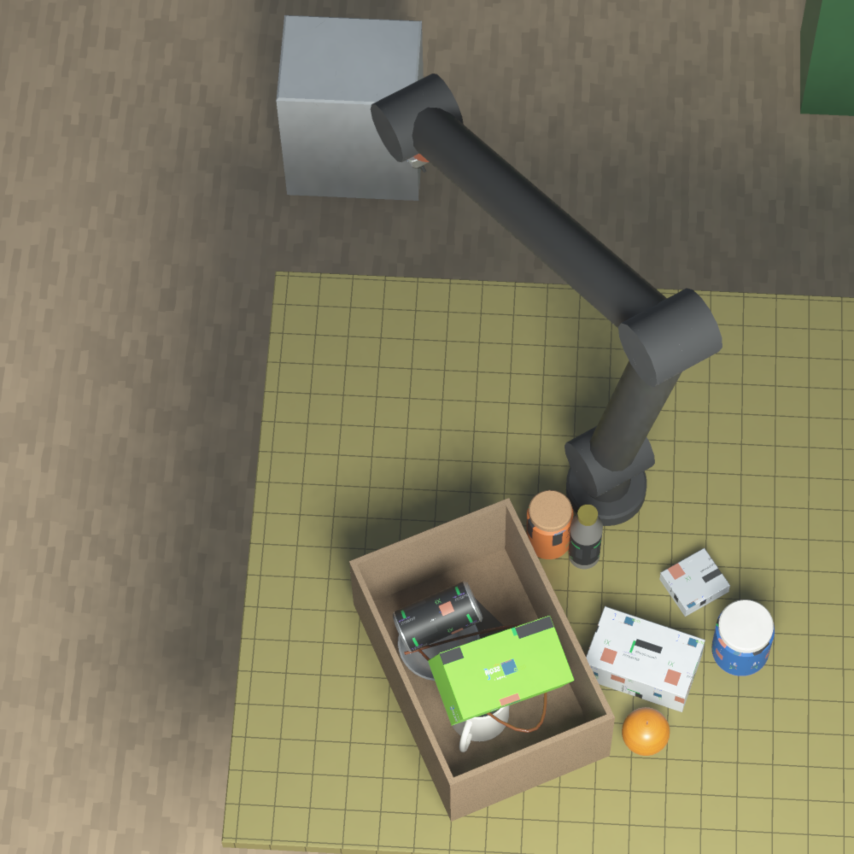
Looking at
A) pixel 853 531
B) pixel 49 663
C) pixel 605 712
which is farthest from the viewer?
pixel 49 663

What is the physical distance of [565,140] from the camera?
5.608 metres

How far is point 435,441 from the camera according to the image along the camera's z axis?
4486mm

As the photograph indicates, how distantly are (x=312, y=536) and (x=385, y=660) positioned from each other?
27.6 cm

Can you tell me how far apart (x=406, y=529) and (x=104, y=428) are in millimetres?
1103

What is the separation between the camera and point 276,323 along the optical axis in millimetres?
4582

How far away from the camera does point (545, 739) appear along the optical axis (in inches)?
161.00

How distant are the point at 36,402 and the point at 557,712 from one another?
1.516 meters

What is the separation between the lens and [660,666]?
13.929 feet

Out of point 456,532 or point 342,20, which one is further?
point 342,20

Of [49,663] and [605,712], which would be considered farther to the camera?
[49,663]

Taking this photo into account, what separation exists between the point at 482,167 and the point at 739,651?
828 millimetres

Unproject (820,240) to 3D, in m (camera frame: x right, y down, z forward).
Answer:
(0.765, -0.363, 5.502)

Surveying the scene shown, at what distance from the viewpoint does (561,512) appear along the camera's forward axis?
4.300 meters

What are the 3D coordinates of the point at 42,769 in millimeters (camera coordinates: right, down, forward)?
(-688, 611, 5057)

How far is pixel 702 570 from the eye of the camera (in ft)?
14.283

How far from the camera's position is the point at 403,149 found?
4122 millimetres
